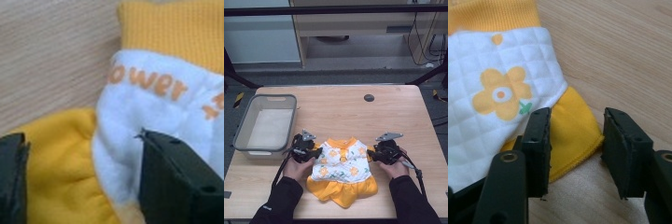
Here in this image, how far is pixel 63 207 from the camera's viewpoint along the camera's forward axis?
9.2 centimetres

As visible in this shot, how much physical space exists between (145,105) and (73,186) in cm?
3.0

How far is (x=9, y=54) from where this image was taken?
5.32 inches

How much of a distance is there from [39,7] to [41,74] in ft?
0.109

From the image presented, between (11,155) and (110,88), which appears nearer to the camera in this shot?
(11,155)

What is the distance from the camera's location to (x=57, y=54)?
139mm

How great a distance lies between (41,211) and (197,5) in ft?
0.254

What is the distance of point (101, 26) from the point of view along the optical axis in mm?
149

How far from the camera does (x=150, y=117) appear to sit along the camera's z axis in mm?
104

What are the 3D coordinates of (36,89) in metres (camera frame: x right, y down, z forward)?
(-0.027, -0.008, 0.129)

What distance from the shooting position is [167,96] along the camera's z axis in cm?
10.5

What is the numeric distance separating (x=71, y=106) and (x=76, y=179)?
0.124 ft

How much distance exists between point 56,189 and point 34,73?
54 mm

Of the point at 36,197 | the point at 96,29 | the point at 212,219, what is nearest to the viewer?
the point at 212,219

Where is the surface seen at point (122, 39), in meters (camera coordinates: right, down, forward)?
(0.002, -0.022, 0.117)

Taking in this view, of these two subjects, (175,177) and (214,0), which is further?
(214,0)

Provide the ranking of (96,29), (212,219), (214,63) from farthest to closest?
(96,29), (214,63), (212,219)

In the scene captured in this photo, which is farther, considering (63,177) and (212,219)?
(63,177)

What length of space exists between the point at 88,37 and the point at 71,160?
6.3cm

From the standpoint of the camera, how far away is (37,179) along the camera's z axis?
0.308 ft

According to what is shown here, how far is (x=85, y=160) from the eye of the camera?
9.9 cm

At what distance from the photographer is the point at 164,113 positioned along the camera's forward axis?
104 millimetres

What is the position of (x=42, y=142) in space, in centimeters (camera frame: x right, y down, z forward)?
(-1.9, 0.8, 9.9)
